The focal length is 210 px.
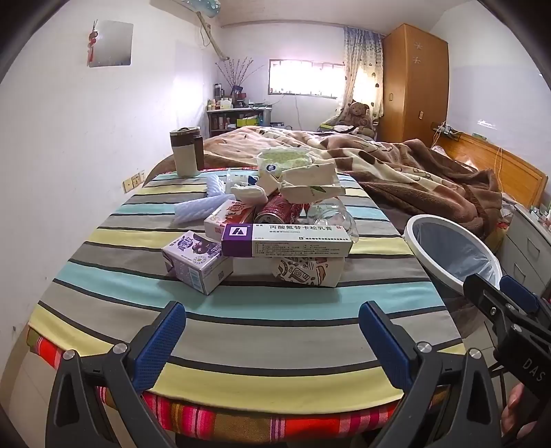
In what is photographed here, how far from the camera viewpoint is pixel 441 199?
569mm

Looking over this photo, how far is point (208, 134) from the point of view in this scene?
2.256 meters

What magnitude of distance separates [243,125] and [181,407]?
2.561 meters

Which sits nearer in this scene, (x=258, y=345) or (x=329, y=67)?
(x=258, y=345)

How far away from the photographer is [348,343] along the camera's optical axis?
17.1 cm

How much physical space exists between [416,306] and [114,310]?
349 millimetres

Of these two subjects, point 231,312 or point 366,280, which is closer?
point 231,312

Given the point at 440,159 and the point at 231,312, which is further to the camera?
the point at 440,159

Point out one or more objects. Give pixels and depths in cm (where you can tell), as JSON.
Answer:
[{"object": "purple-and-white box", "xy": [287, 239], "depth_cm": 20.6}, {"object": "purple carton", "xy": [196, 260], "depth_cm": 20.6}, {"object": "patterned carton", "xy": [306, 272], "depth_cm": 22.1}, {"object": "red can", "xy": [279, 210], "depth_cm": 27.4}, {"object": "clear bottle", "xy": [330, 216]}]

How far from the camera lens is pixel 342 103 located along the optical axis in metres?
2.099

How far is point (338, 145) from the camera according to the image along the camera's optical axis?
0.930m

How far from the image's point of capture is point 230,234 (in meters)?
0.209

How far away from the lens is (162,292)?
0.695ft

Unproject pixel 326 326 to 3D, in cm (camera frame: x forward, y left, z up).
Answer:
(18.7, -5.0, -8.1)

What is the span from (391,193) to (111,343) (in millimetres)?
748

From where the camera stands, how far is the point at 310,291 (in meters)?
0.224

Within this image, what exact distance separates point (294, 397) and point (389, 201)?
63.0cm

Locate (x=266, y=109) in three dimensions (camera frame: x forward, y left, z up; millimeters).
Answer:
(2136, 91, 1552)
